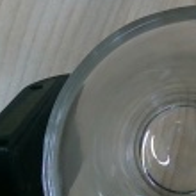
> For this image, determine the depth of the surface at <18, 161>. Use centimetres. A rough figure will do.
8 centimetres
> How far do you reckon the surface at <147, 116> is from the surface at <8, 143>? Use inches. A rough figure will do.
4 inches
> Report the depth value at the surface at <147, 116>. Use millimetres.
167 millimetres
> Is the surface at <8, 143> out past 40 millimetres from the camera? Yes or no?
yes
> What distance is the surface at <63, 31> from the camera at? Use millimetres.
196 millimetres
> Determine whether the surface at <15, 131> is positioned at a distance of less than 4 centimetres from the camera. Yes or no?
no
